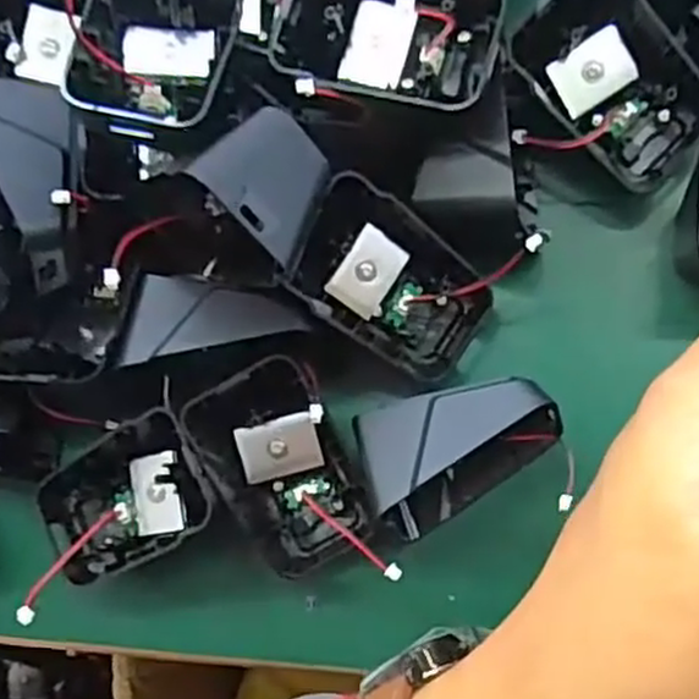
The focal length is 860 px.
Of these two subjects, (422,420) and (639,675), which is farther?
(422,420)

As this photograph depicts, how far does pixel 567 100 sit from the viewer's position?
31.0 centimetres

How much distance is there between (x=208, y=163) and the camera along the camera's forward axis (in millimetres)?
256

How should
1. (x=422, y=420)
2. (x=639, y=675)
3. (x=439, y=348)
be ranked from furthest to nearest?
1. (x=439, y=348)
2. (x=422, y=420)
3. (x=639, y=675)

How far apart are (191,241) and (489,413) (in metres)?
0.121

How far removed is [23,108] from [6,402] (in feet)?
0.332

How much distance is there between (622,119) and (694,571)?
0.214 meters

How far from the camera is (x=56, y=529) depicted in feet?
1.039

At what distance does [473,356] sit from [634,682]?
0.623ft

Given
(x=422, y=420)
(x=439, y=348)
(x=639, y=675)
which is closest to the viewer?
(x=639, y=675)

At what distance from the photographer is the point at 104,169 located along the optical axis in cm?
31.7

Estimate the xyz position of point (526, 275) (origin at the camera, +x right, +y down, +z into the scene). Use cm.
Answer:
(6.6, -2.6, 32.1)

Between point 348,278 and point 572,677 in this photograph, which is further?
point 348,278

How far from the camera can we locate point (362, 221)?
0.307 meters

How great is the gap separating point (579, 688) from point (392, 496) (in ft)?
0.413

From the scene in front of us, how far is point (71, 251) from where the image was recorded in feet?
1.011

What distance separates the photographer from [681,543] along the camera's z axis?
0.139 m

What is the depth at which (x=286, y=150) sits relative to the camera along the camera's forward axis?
0.271 meters

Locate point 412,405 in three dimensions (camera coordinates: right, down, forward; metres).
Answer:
(0.021, 0.019, 0.283)

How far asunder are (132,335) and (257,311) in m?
0.043

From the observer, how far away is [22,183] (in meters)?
0.297

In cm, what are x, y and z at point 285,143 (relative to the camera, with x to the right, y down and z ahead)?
(-1.7, -5.9, 27.1)

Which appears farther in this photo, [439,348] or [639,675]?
[439,348]
